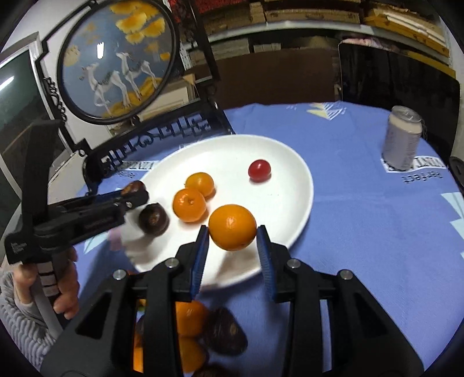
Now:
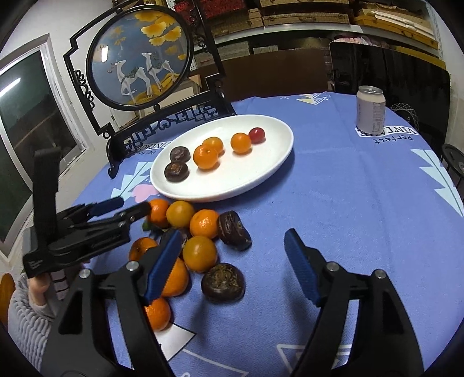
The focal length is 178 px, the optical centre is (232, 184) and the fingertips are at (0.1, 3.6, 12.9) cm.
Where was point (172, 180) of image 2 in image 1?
[149, 232]
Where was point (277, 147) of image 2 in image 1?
[289, 191]
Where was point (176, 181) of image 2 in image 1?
[153, 234]
